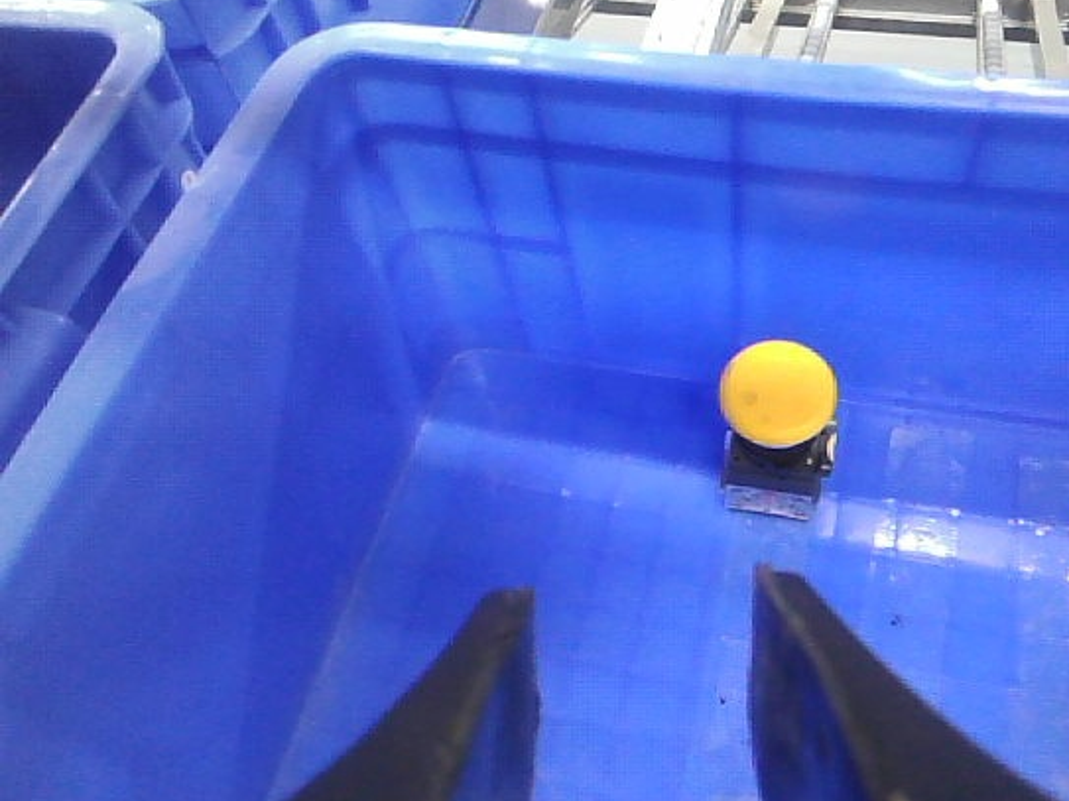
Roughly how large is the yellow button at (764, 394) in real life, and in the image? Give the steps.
Real size ≈ 3.7 cm
Endpoints: (721, 394), (837, 394)
Size in pixels = 837 - 721 = 116 px
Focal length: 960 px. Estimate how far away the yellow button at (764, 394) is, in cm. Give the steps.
Distance from the camera = focal length × real size / size in pixels = 960 × 3.7 / 116 = 30.6 cm
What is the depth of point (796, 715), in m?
0.105
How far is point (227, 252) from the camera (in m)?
0.265
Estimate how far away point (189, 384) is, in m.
0.257
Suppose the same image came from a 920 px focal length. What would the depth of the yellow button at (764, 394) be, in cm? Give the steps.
Distance from the camera = focal length × real size / size in pixels = 920 × 3.7 / 116 = 29.3 cm
